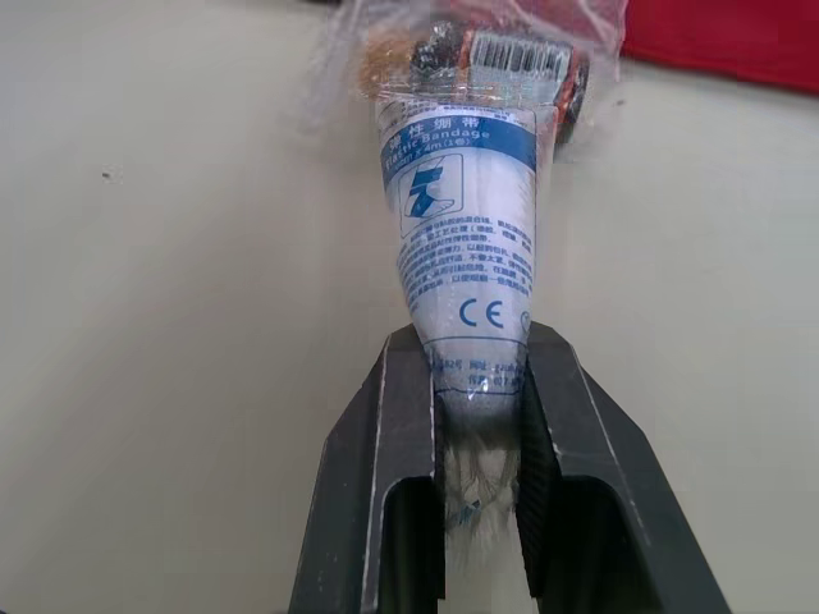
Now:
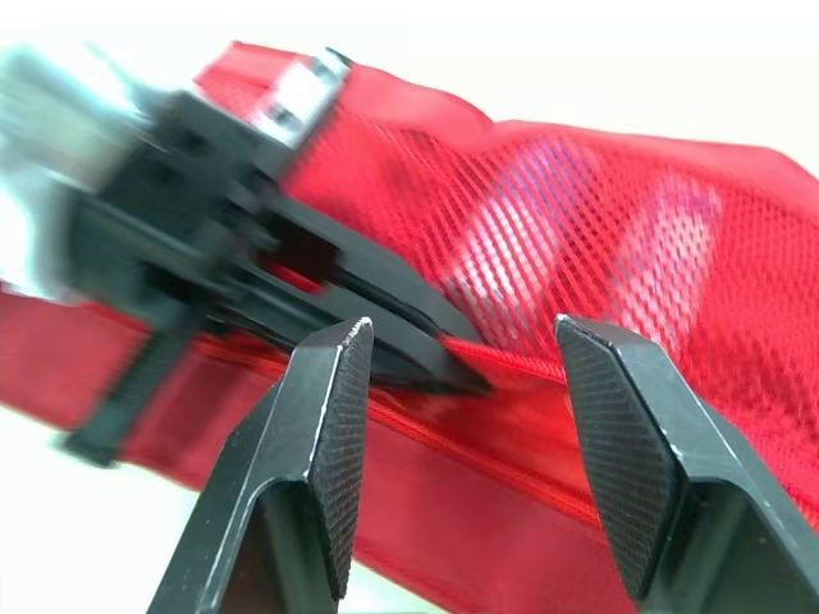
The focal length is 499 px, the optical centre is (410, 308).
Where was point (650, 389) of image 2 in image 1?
on the gripper
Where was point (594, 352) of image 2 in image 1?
on the gripper
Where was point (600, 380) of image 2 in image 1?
on the gripper
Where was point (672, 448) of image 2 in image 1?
on the gripper
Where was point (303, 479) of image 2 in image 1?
on the gripper
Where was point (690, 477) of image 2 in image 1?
on the gripper
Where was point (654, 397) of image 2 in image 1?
on the gripper
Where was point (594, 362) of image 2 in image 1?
on the gripper
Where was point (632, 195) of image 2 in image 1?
out of view
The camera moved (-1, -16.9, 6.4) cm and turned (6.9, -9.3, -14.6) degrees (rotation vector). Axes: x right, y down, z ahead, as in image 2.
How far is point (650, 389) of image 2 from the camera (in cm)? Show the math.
Match in image 1: it moves with the camera, so can't triangulate
Depth ≈ 6.7 cm
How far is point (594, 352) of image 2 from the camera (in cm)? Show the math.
Match in image 1: it moves with the camera, so can't triangulate
Depth ≈ 8.0 cm
